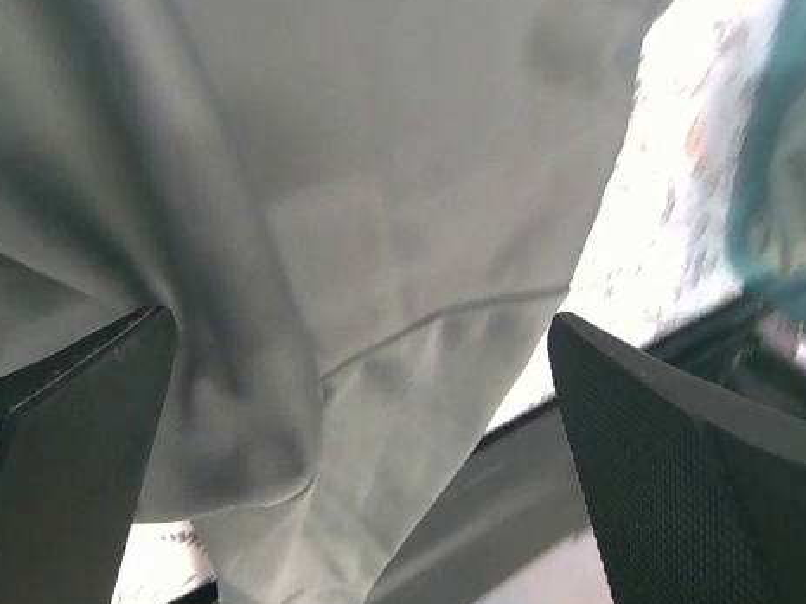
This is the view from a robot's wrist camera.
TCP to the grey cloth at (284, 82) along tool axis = 5.8 centimetres.
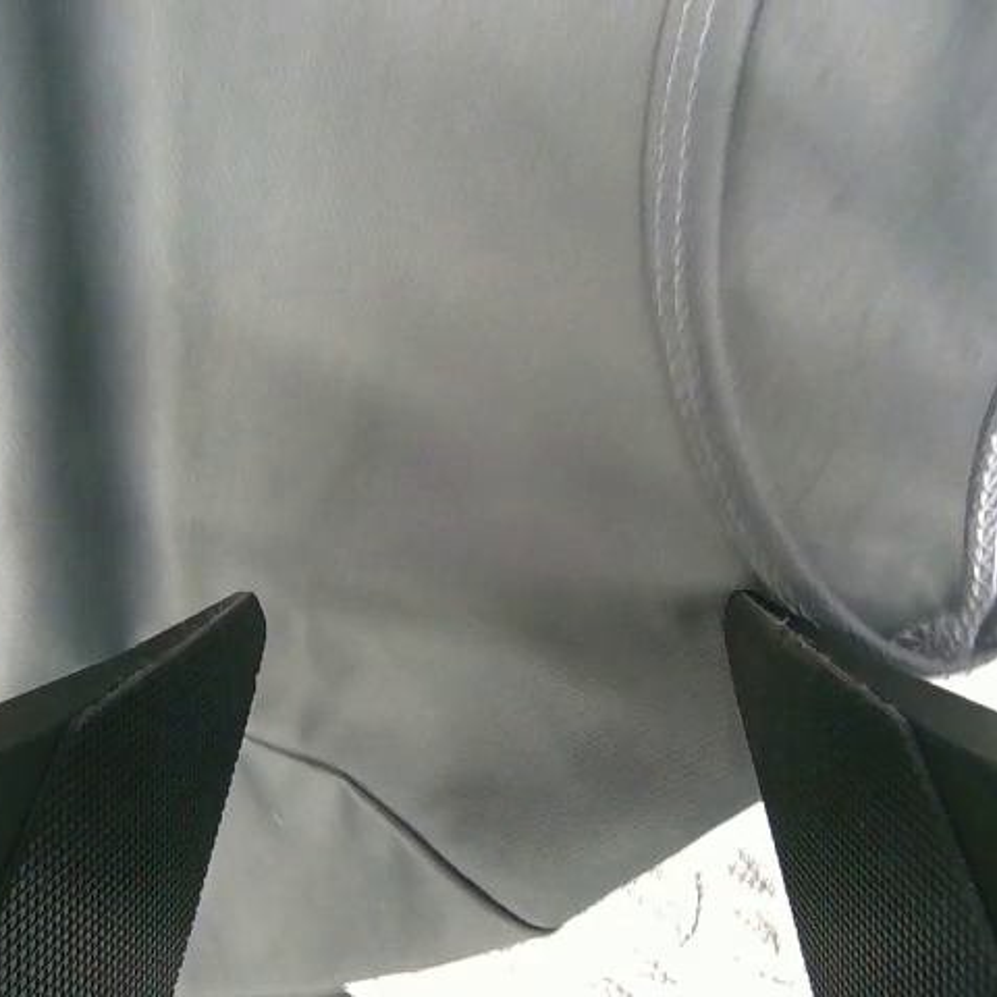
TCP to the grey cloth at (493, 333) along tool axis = 3.3 centimetres.
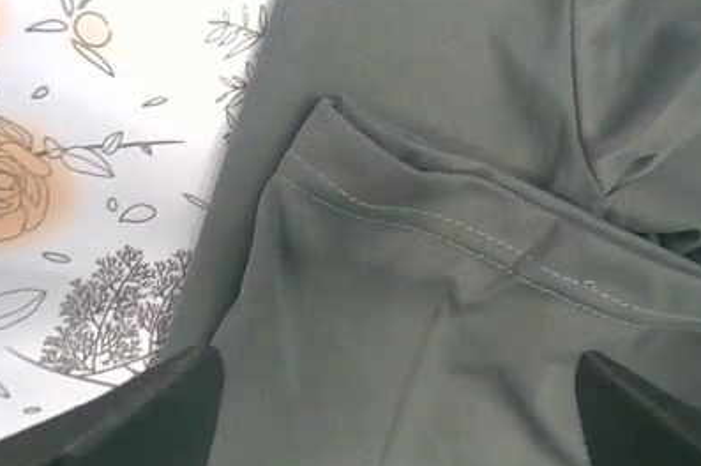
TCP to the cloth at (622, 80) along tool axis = 9.0 centimetres.
